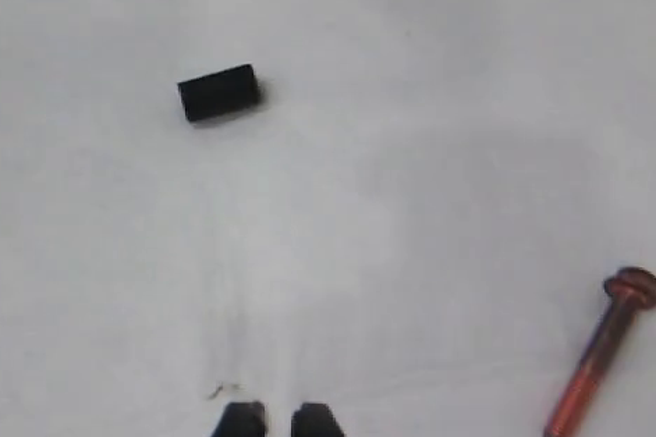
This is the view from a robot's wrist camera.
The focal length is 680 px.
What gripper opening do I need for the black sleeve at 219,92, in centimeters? Just about 1.8 cm.
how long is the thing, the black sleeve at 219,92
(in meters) Looks like 0.035 m.
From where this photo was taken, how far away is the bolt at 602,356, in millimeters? Looks like 254 mm.
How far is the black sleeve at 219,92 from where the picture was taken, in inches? It's 11.6 in away.
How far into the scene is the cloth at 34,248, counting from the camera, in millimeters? It's about 283 mm away.
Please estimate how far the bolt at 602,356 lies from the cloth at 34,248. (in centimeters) Roughly 22.7 cm.
